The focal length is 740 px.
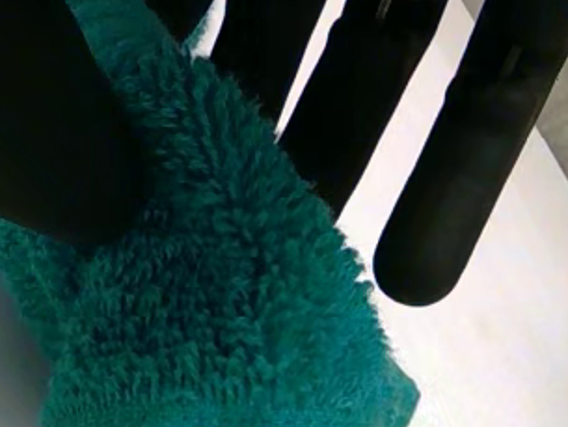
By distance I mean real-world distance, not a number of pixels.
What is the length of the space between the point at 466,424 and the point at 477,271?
11.5 centimetres

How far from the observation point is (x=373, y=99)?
0.149 m

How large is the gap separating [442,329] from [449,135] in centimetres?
20.7

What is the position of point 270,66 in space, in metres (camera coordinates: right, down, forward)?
(-0.003, -0.030, 0.154)

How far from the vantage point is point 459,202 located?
13.7cm

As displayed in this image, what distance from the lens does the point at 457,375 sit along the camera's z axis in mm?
319

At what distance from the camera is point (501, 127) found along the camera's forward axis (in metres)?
0.136

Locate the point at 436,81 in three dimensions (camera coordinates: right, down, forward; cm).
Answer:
(10.4, -9.1, 53.7)

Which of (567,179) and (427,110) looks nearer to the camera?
(427,110)

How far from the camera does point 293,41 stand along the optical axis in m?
0.153

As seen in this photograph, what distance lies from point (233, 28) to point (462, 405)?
213 millimetres

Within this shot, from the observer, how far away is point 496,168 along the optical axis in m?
0.138

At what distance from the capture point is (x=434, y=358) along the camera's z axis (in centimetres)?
31.2

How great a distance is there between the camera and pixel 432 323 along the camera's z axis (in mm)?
328

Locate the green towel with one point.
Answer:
[220,381]

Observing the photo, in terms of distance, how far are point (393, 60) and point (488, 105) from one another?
0.022 meters
